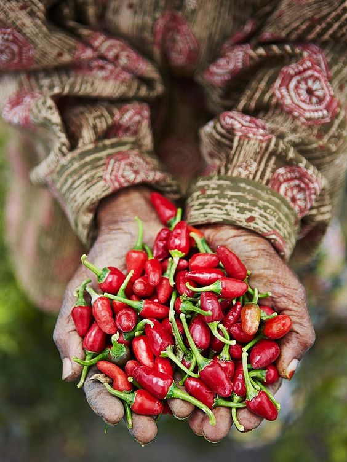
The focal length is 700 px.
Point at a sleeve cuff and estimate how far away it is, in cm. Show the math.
Position in the image: (103, 180)
Edge pixels: (56, 197), (157, 160)
Span in pixels = √((157 − 56)² + (197 − 160)²) = 108 px
Physical span ≈ 8.4 cm
Distance from the camera = focal length × physical span ÷ span in pixels = 700 × 8.4 ÷ 108 = 54.4 cm
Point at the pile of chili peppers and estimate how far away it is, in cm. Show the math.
Position in the image: (180, 327)
Edge pixels: (82, 258), (278, 404)
Span in pixels = √((278 − 82)² + (404 − 258)²) = 244 px
Physical span ≈ 17.0 cm
Distance from the camera = focal length × physical span ÷ span in pixels = 700 × 17.0 ÷ 244 = 48.8 cm
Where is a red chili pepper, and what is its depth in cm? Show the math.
Position in the image: (167, 388)
Edge pixels: (134, 370), (215, 418)
Span in pixels = √((215 − 134)² + (418 − 370)²) = 94 px
Physical span ≈ 6.3 cm
Distance from the camera = focal length × physical span ÷ span in pixels = 700 × 6.3 ÷ 94 = 46.9 cm
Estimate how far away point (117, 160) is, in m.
0.551
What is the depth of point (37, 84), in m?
0.582
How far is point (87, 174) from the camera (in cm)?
54.3
